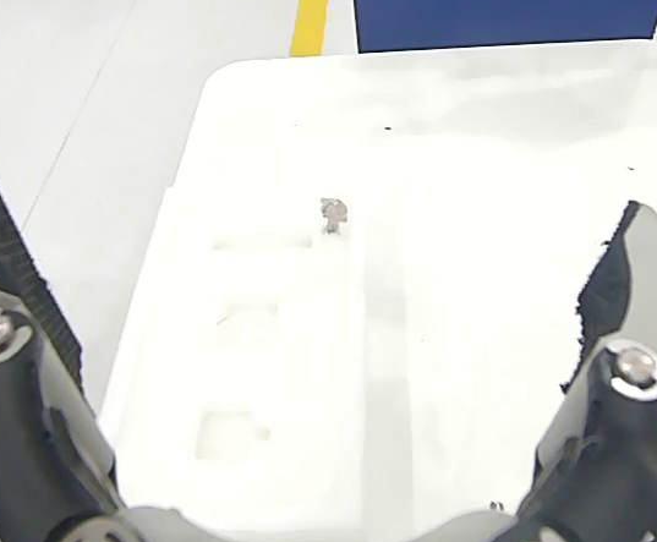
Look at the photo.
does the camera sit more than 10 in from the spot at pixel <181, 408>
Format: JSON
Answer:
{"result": true}
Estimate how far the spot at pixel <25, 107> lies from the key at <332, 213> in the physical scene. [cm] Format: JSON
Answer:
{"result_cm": 155.8}
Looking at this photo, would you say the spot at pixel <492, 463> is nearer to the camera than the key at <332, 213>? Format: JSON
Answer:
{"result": true}
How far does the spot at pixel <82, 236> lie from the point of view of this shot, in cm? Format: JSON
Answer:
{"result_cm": 140.2}
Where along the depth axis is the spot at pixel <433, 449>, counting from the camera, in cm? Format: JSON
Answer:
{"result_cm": 46.0}
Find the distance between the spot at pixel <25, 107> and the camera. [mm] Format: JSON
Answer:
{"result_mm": 1714}
